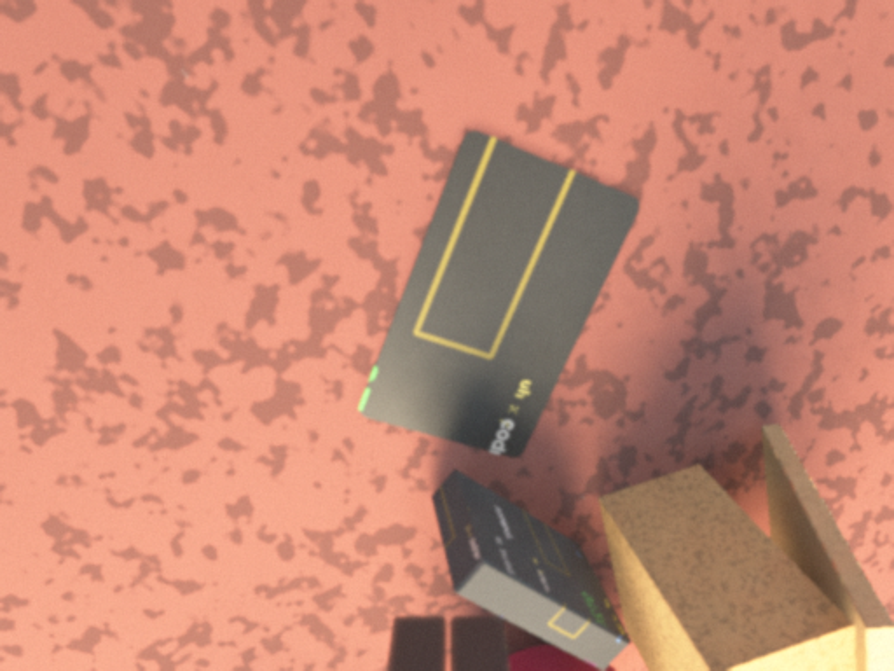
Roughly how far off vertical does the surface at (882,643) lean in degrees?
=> 72
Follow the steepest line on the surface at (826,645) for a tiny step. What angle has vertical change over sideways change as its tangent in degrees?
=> 1
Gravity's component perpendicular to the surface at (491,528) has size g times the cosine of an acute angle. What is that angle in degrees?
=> 90
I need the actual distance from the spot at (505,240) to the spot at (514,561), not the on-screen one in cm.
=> 8.6
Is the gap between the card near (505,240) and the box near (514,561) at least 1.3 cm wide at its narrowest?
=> No.
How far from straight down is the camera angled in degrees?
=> 23
